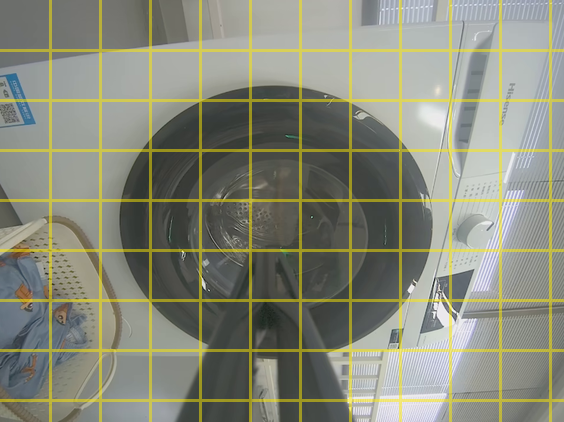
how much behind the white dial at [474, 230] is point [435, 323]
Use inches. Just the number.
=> 4.7
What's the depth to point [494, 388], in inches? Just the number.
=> 71.8
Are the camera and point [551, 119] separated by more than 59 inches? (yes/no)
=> No
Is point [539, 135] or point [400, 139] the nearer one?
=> point [400, 139]
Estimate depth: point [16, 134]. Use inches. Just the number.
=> 15.2
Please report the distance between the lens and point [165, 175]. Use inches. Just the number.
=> 15.3
